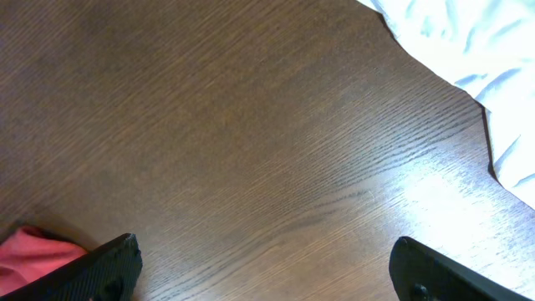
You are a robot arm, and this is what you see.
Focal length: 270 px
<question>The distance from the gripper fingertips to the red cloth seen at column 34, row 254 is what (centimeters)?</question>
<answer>31.4 cm</answer>
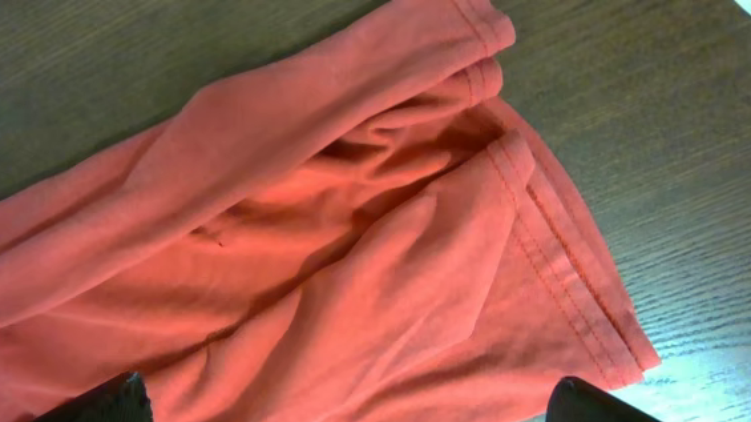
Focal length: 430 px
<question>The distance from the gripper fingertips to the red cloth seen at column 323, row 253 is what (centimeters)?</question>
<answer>12.4 cm</answer>
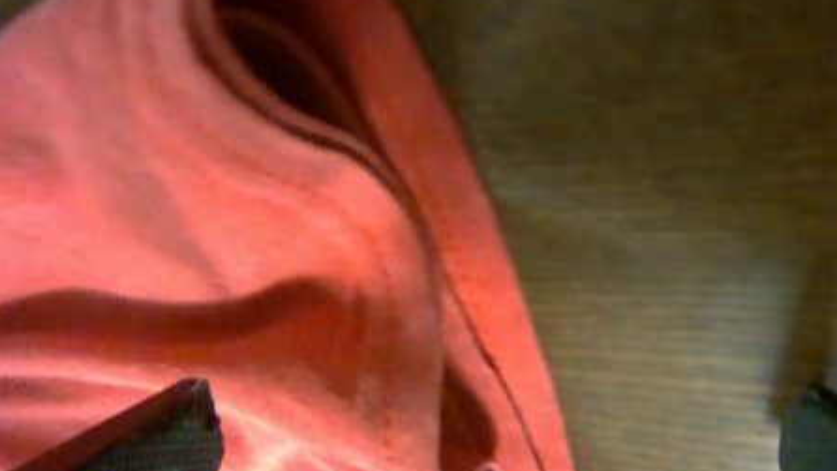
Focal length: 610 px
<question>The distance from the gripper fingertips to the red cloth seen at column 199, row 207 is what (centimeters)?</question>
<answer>6.7 cm</answer>
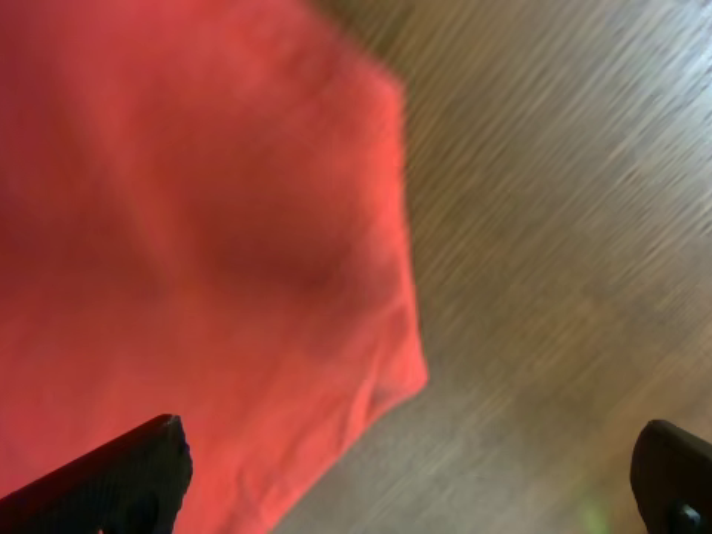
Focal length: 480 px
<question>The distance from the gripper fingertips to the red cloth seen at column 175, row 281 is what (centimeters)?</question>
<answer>10.4 cm</answer>
